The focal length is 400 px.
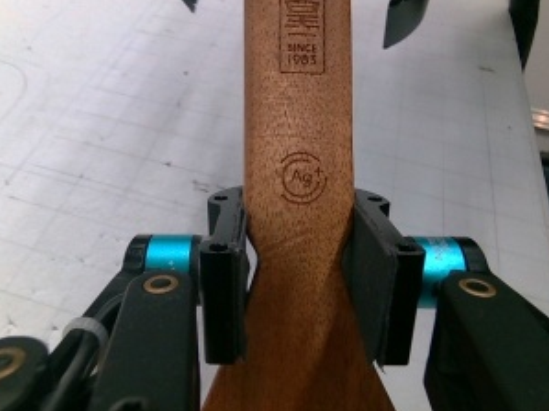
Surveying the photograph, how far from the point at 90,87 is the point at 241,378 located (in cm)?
19.1

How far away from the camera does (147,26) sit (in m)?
0.25

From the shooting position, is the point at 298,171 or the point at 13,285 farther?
the point at 13,285

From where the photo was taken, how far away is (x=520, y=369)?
0.05m

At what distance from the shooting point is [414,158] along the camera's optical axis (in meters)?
0.21

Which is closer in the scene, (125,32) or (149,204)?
(149,204)

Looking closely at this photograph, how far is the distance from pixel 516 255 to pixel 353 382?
128mm

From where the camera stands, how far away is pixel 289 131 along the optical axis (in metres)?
0.09

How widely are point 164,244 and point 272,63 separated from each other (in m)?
0.05

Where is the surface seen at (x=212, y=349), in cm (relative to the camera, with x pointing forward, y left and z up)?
(7.4, 1.2, -2.7)

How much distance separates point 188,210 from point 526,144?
18.4cm

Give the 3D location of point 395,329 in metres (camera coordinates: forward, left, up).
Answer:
(0.074, -0.022, -0.023)

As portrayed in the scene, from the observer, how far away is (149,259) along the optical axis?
82 millimetres

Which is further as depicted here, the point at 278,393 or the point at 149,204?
the point at 149,204

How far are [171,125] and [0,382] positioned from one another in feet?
0.55

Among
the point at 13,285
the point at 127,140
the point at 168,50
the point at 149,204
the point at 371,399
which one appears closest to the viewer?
the point at 371,399

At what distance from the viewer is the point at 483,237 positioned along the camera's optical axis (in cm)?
18.3

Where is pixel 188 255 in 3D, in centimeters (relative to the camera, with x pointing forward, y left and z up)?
(8.3, 1.8, -1.1)

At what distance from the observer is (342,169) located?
91 millimetres

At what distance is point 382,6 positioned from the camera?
11.50 inches

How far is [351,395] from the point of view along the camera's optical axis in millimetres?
88

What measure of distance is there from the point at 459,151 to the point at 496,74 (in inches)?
3.20

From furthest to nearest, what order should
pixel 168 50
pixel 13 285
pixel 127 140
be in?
pixel 168 50 → pixel 127 140 → pixel 13 285
